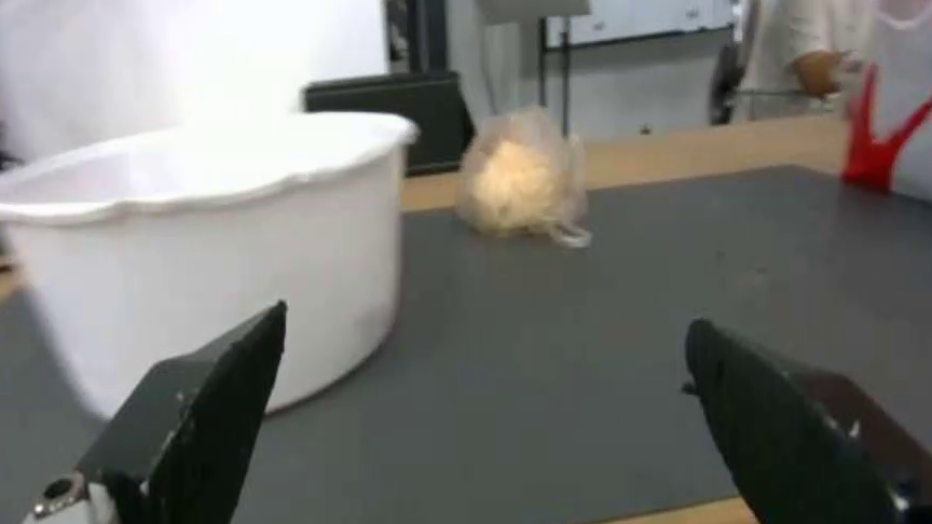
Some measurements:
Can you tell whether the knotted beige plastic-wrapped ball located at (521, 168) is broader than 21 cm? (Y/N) N
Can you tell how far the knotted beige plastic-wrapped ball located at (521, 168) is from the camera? about 0.449 m
